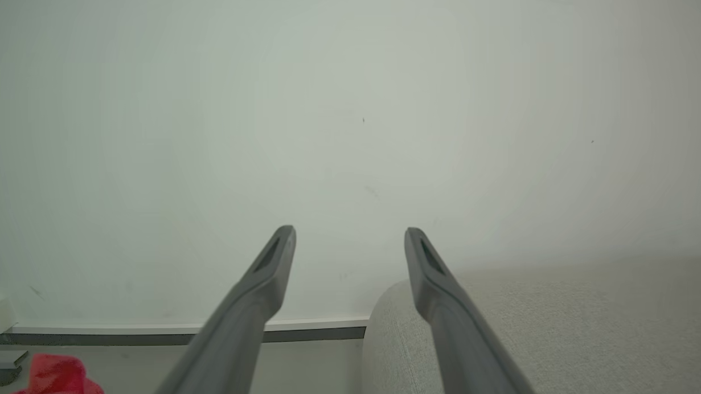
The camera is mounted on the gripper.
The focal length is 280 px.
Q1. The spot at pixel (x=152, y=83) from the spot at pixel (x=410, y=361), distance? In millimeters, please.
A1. 697

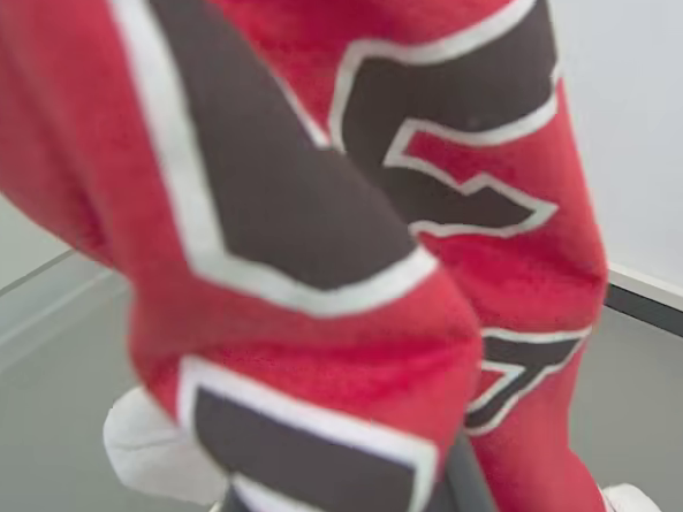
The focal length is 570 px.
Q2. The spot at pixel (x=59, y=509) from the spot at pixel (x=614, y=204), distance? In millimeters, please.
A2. 720

